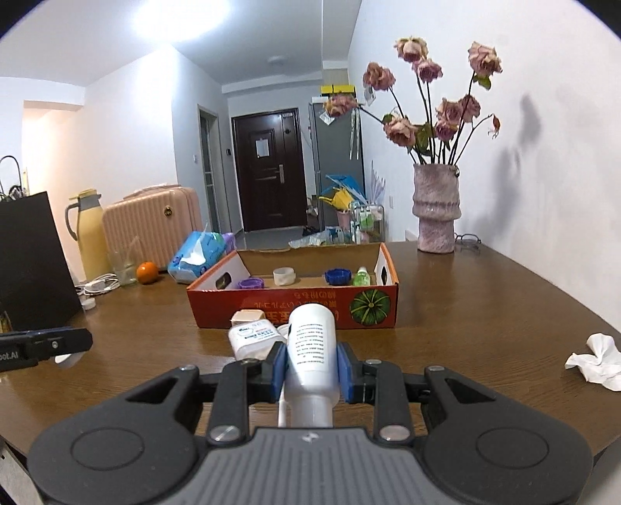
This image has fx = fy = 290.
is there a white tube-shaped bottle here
Yes

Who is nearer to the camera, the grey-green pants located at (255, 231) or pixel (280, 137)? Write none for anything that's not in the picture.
none

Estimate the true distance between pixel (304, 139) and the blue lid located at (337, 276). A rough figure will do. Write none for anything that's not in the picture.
181 in

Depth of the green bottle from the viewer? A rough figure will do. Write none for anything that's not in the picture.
21 in

